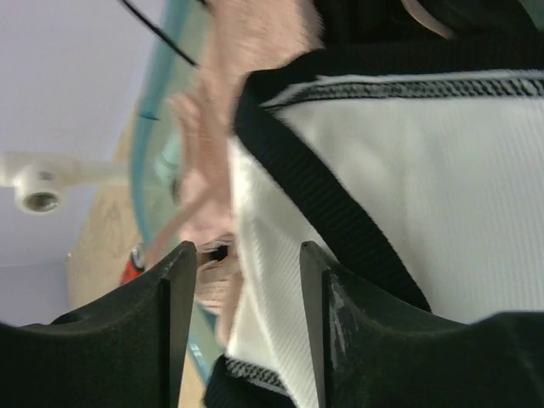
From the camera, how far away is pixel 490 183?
0.108 m

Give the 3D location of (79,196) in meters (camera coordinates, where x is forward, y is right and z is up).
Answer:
(0.728, -0.392, 0.015)

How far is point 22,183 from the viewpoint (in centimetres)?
31.2

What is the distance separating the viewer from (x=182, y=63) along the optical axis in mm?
280

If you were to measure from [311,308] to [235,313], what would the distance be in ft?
0.218

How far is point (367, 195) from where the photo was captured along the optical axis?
0.119 meters

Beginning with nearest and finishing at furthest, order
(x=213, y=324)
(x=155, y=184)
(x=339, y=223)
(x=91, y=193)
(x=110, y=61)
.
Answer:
(x=339, y=223) → (x=213, y=324) → (x=155, y=184) → (x=110, y=61) → (x=91, y=193)

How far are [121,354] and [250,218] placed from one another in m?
0.080

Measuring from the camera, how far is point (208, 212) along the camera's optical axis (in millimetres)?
213

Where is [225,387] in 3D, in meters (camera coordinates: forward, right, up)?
(0.156, -0.020, -0.079)

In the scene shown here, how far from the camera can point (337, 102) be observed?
0.399 feet

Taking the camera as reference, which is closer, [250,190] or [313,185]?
[313,185]

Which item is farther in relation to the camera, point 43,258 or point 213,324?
point 43,258

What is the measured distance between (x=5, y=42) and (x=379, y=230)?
20.79 inches

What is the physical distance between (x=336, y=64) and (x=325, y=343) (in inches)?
3.28

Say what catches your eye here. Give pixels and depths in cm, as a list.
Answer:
- white ribbed garment (437,187): 11.4 cm

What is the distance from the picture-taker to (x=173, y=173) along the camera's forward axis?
0.306 m

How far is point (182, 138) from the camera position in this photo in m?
0.267
